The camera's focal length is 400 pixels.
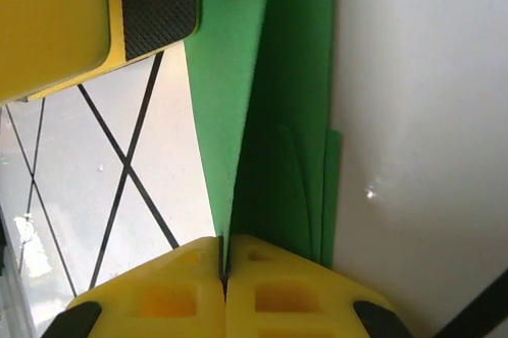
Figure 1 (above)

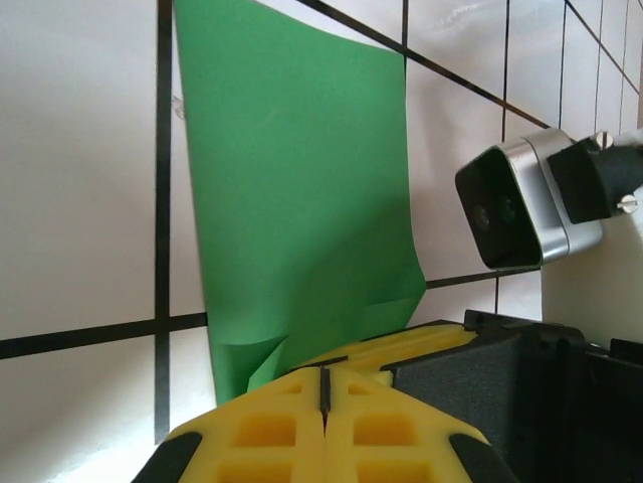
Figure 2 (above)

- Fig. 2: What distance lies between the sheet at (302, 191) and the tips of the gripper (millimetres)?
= 64
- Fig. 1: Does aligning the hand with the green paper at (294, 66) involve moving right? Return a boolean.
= True
